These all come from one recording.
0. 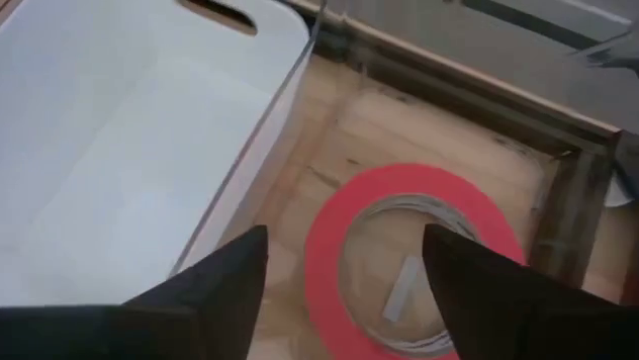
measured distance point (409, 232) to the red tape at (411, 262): 0.018 meters
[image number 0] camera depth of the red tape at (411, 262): 0.192 meters
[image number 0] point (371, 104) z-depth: 0.229 meters
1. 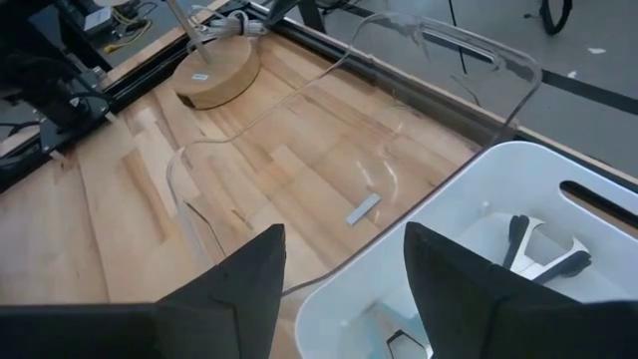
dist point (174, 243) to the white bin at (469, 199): 0.302 meters
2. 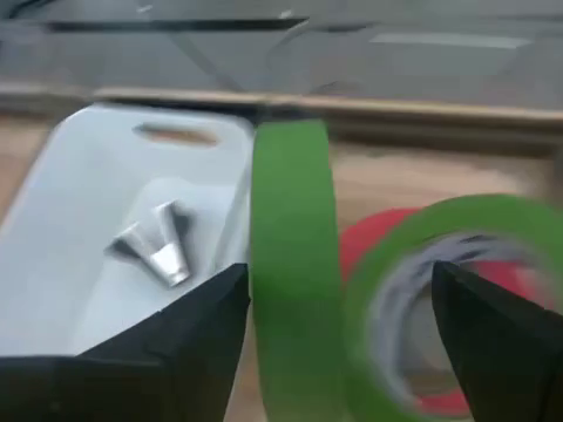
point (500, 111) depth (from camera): 0.237 meters
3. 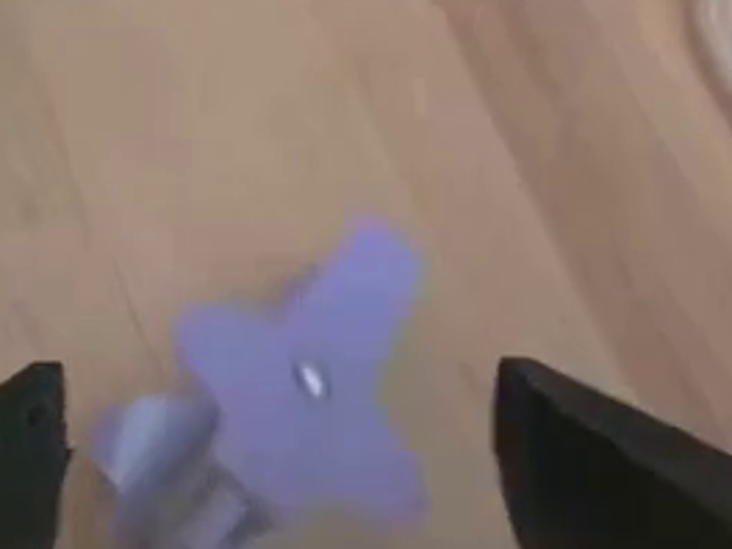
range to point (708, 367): 0.159 meters
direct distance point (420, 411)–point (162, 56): 0.071 meters
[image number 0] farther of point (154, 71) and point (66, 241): Point (154, 71)
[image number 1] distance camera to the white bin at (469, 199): 0.236 meters
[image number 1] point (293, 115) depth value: 0.422 meters
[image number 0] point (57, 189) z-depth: 0.208 meters
